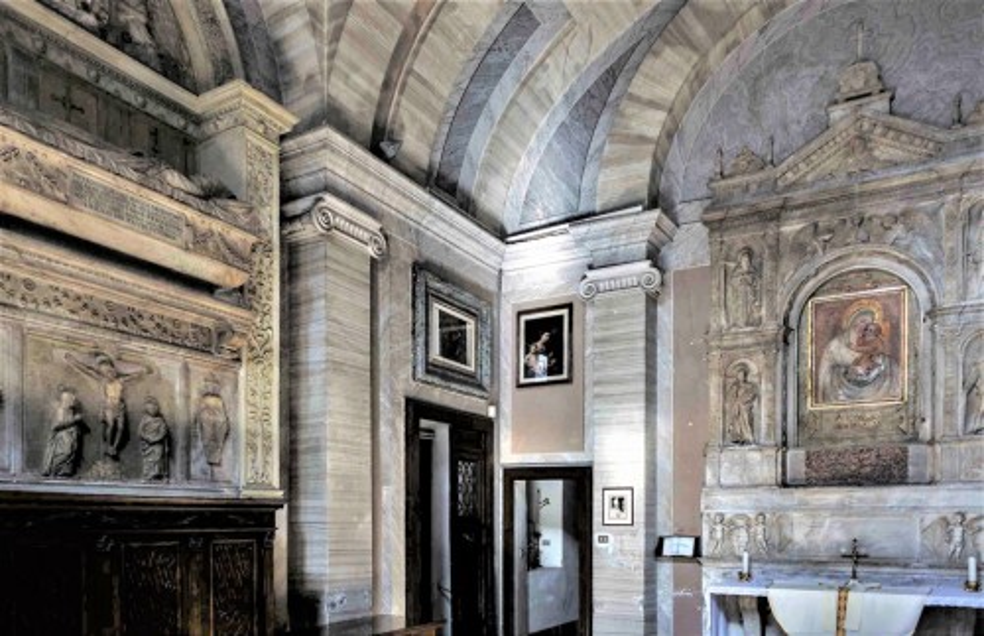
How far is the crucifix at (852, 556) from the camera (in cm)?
632.4
